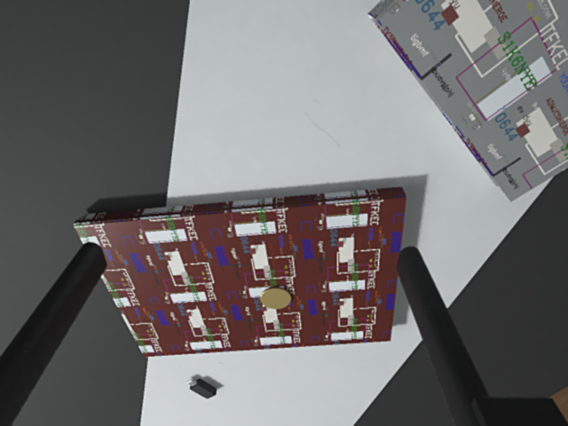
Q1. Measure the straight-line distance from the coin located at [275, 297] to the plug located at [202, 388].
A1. 14.8 cm.

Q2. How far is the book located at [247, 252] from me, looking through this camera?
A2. 24.2 cm.

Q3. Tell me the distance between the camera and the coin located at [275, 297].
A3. 26.4 cm.

